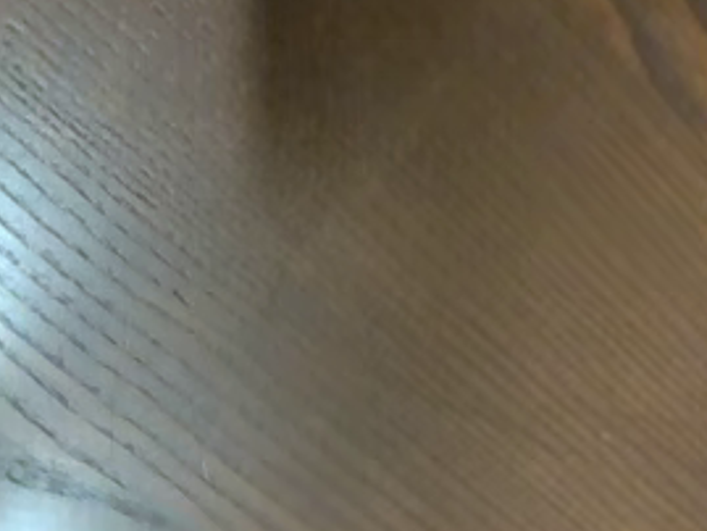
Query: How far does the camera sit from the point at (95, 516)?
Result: 24.1 cm
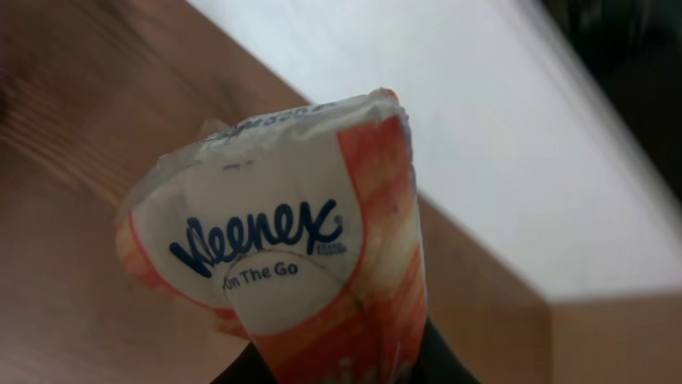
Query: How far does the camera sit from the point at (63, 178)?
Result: 40.1 cm
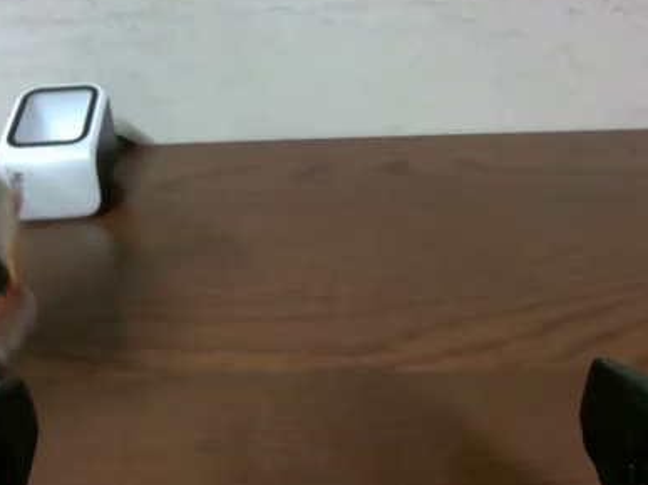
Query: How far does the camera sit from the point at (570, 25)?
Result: 55.2 cm
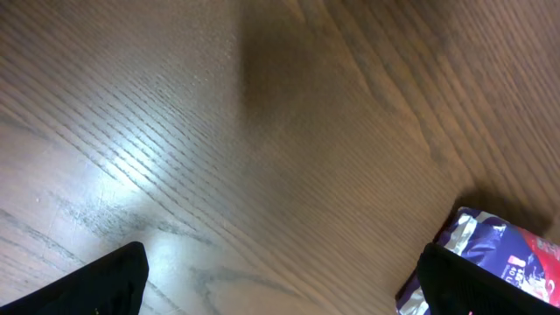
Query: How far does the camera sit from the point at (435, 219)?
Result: 28.1 cm
